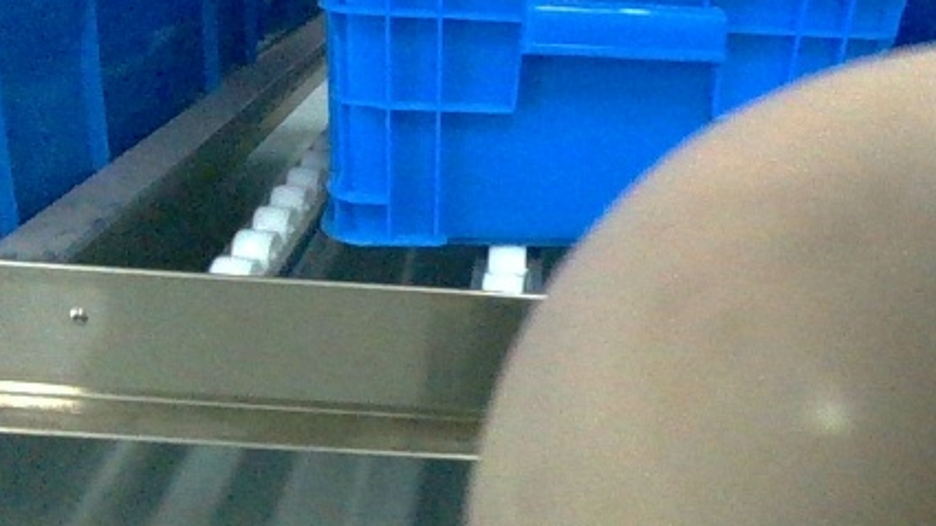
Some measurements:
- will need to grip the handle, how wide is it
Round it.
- 3 centimeters
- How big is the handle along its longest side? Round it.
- 11 centimeters
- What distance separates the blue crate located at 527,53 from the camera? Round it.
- 44 centimeters
